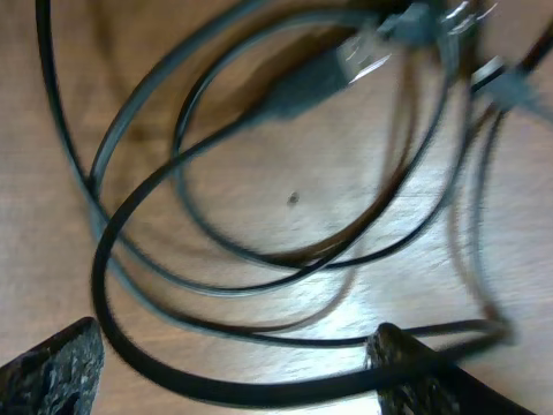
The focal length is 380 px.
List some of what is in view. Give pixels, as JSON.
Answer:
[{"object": "cables", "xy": [296, 89]}]

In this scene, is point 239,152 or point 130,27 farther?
point 239,152

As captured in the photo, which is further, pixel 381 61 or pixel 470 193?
pixel 470 193

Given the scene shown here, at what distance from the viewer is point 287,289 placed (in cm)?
16.5

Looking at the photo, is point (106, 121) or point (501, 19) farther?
point (501, 19)

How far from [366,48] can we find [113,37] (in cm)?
8.2

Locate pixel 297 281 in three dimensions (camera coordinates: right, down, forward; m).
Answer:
(0.009, 0.032, 0.164)

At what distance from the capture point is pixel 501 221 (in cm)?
18.1

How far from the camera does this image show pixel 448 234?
0.577ft

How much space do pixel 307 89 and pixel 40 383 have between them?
10.6 centimetres

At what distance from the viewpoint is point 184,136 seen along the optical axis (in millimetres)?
125

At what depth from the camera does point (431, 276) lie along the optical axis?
0.185 metres

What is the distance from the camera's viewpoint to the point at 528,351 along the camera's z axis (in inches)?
9.18

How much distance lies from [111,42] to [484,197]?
0.161 metres

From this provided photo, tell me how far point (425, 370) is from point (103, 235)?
0.109 metres

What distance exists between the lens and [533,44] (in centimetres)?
14.6

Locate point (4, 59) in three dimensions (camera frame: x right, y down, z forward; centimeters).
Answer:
(-7.9, -4.3, 10.1)

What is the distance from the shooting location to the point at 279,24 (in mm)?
118
